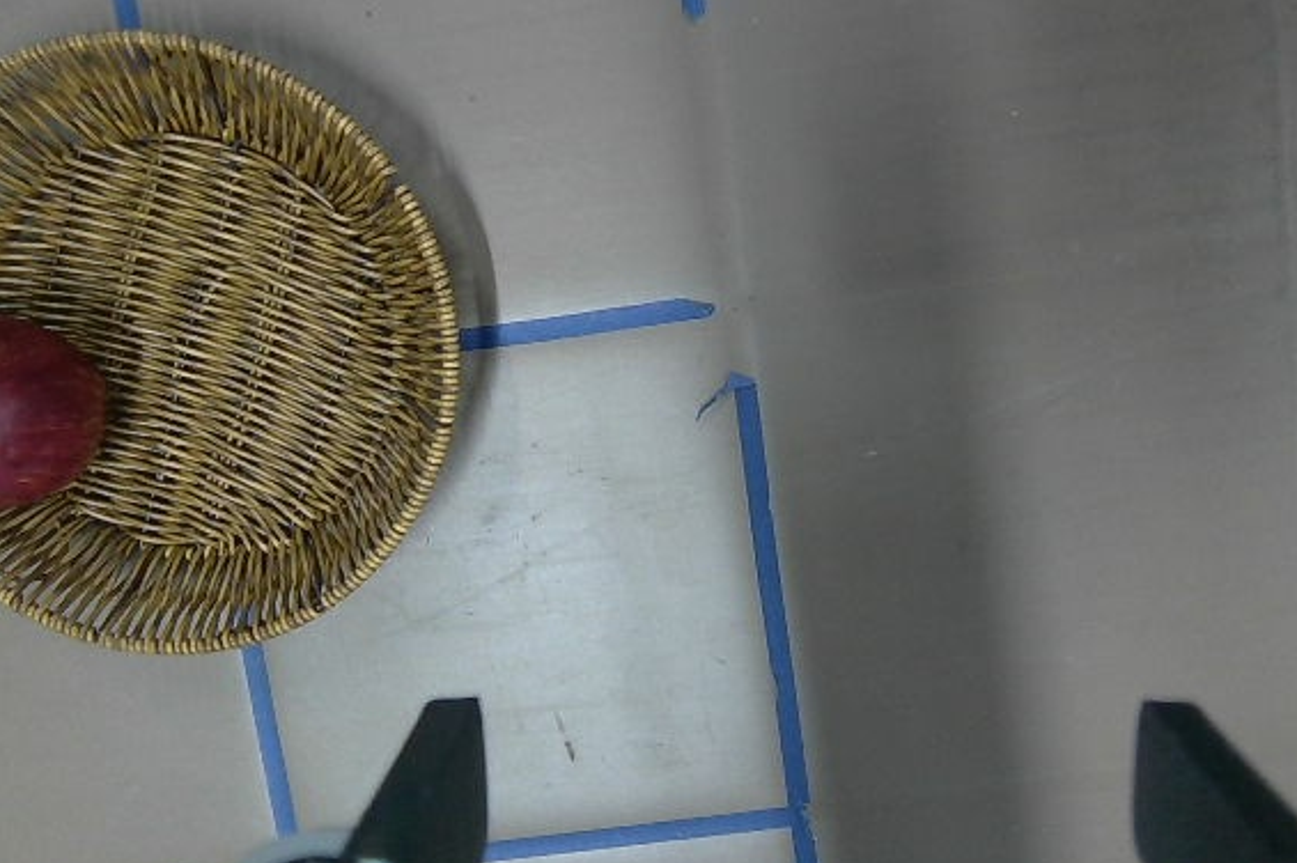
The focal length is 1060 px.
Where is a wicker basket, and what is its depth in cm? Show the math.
Location: (171, 203)
Edges: (208, 44), (208, 650)
Span in pixels = 650 - 44 = 606 px
Physical span ≈ 24.6 cm
Distance = focal length · physical span / span in pixels = 1060 · 24.6 / 606 = 43.0 cm
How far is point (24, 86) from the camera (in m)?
0.423
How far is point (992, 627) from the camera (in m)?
0.472
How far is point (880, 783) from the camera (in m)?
0.481
